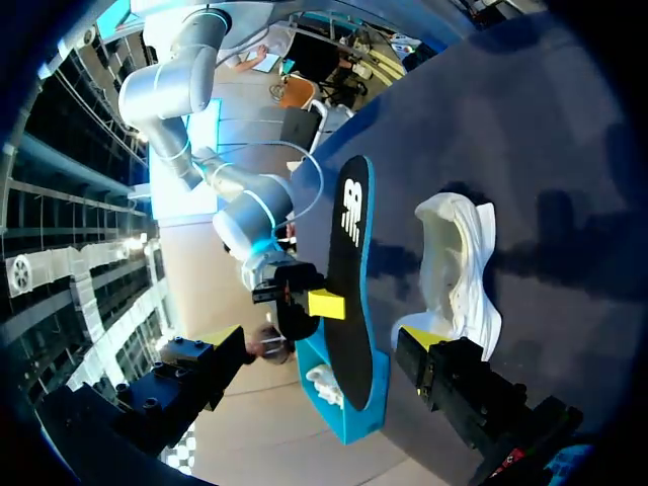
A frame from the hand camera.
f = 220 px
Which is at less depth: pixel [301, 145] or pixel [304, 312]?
Pixel [304, 312]
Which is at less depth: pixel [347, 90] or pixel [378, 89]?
Pixel [378, 89]
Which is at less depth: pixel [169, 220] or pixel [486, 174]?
Pixel [486, 174]
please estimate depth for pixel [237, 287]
Approx. 2.20 metres
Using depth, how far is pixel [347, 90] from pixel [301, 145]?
Approx. 0.81 metres
